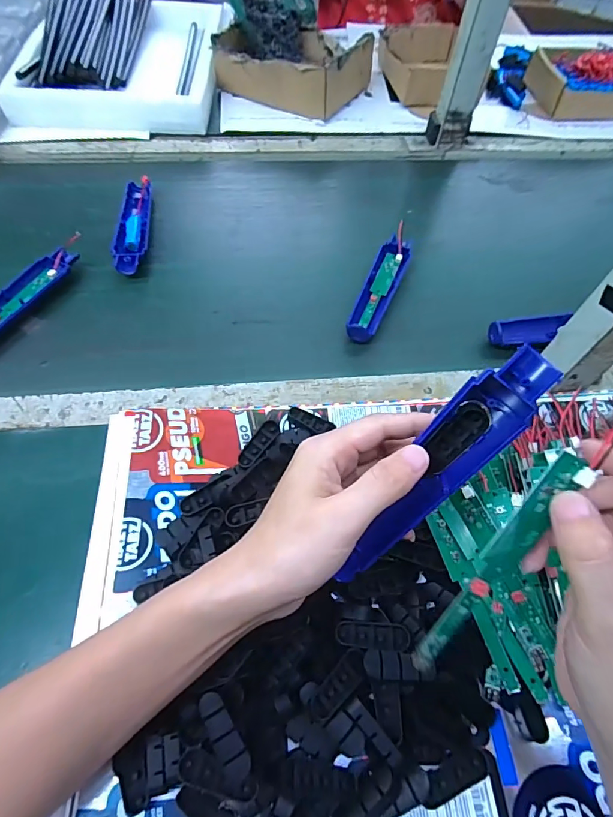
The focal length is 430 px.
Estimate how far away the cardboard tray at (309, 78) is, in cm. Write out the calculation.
Opposite edges: (213, 67), (370, 78)
Actual span ≈ 26.2 cm
Apparent span = √((370 − 213)² + (78 − 67)²) = 157 px
Distance = focal length × actual span / apparent span = 430 × 26.2 / 157 = 71.8 cm
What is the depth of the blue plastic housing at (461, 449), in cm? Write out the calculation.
Opposite edges: (334, 576), (549, 363)
Actual span ≈ 17.8 cm
Apparent span = √((549 − 334)² + (576 − 363)²) = 303 px
Distance = focal length × actual span / apparent span = 430 × 17.8 / 303 = 25.3 cm
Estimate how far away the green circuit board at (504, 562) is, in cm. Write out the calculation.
Opposite edges: (583, 460), (413, 657)
Actual span ≈ 13.6 cm
Apparent span = √((583 − 413)² + (657 − 460)²) = 260 px
Distance = focal length × actual span / apparent span = 430 × 13.6 / 260 = 22.5 cm
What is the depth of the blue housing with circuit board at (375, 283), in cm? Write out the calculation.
Opposite edges: (403, 220), (349, 340)
Actual span ≈ 15.5 cm
Apparent span = √((403 − 349)² + (340 − 220)²) = 132 px
Distance = focal length × actual span / apparent span = 430 × 15.5 / 132 = 50.5 cm
